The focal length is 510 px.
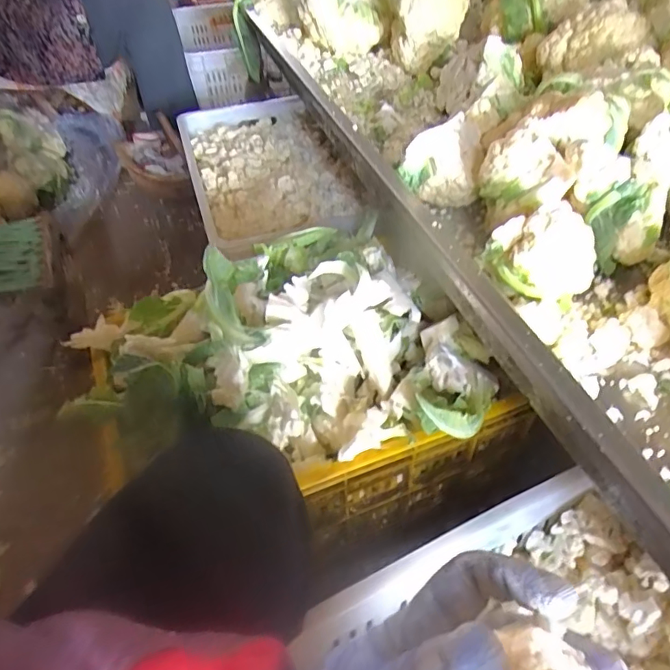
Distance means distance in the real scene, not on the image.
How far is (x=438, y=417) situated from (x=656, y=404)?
187 mm

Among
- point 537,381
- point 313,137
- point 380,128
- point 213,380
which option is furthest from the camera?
point 313,137

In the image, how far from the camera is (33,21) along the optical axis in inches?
52.67

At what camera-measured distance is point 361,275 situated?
55.8cm

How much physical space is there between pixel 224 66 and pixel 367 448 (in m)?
1.226

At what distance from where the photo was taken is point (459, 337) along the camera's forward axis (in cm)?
58.4

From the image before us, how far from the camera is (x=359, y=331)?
1.905ft

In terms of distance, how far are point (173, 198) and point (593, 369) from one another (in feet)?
3.873

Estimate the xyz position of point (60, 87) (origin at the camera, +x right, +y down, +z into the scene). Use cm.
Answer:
(-78.2, -70.2, 146.2)

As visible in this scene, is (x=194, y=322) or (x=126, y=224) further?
(x=126, y=224)

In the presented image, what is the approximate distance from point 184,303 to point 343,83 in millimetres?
493

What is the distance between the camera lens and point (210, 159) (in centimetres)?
100.6

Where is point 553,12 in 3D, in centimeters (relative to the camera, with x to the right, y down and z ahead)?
(33.1, -48.9, 78.0)

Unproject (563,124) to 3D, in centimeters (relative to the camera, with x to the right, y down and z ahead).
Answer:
(23.4, -21.6, 52.8)

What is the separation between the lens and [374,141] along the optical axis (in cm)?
70.3

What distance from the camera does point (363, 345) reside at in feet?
1.928

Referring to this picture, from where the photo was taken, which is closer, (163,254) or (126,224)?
(163,254)

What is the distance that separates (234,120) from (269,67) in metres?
0.316

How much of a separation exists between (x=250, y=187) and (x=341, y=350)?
0.474m

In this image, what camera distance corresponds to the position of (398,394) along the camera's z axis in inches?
22.35

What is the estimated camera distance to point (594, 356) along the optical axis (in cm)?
43.3

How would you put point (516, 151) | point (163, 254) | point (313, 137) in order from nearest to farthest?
point (516, 151)
point (313, 137)
point (163, 254)
